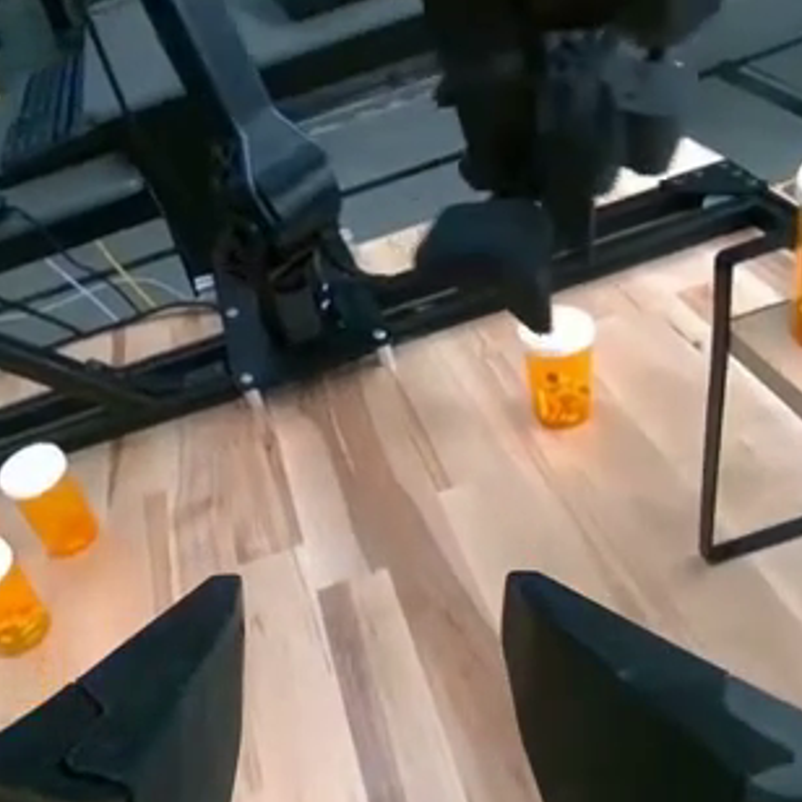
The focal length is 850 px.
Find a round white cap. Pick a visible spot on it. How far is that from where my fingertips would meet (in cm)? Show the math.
Where the fingertips would meet: at (393, 606), depth ≈ 10.9 cm
Round white cap: at (27, 475), depth ≈ 54.8 cm
Forward = object depth - fingertip depth = 54.8 - 10.9 = 43.9 cm
Right of the fingertips ≈ -19.4 cm
Down from the fingertips ≈ -1.0 cm
Distance = sqrt(forward^2 + right^2 + down^2) = sqrt(43.9^2 + (-19.4)^2 + (-1.0)^2) = 48.0 cm
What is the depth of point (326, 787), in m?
0.401
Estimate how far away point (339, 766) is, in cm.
40.7
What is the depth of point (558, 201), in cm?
41.3
